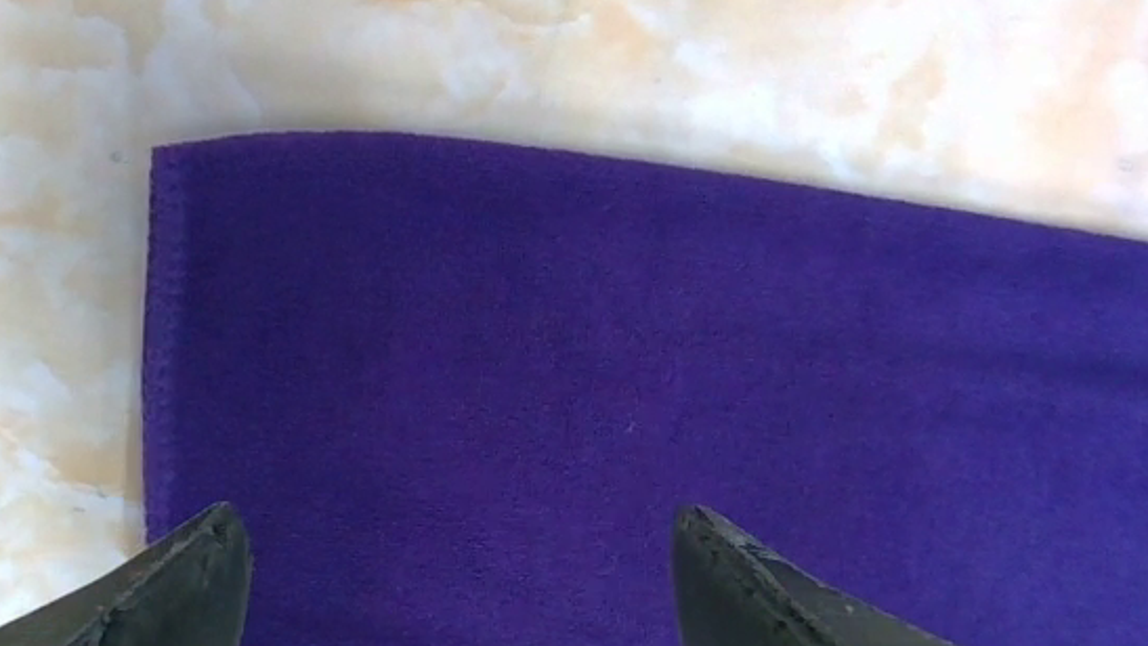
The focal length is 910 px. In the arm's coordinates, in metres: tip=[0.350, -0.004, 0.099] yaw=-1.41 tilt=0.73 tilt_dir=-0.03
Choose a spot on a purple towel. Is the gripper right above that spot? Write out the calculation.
Purple towel: pixel (500, 349)
Where the gripper would land: (402, 438)
Error right in the image: about 0.025 m
Error up in the image: about 0.022 m
Image right, in the arm's axes = (cos(yaw), sin(yaw)) = (cos(-1.41), sin(-1.41)) = (0.160, -0.987)
Image up, in the arm's axes = (-sin(yaw), cos(yaw)) = (0.987, 0.160)
Move = error right * image right + error up * image up = 0.025 * (0.160, -0.987) + 0.022 * (0.987, 0.160) = (0.026, -0.021) m
Target = tip + move = (0.350, -0.004) + (0.026, -0.021) = (0.376, -0.025) m
Length of the move = sqrt(0.026^2 + (-0.021)^2) = 0.033 m
Lined up (within 0.02 m)? 0.033 >= 0.02, so no
